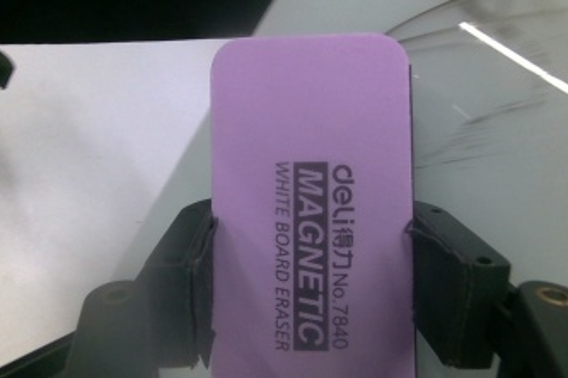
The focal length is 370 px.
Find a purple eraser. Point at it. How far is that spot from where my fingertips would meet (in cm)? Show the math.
Where the fingertips would meet: pixel (304, 232), depth ≈ 11.2 cm
Purple eraser: pixel (312, 148), depth ≈ 9.1 cm
Ahead = object depth - fingertip depth = 9.1 - 11.2 = -2.1 cm
Right of the fingertips ≈ 0.0 cm
Down from the fingertips ≈ -2.2 cm
Distance = sqrt(ahead^2 + right^2 + down^2) = sqrt((-2.1)^2 + 0.0^2 + (-2.2)^2) = 3.0 cm
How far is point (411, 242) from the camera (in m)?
0.088
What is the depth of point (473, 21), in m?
0.105
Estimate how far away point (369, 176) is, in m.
0.089
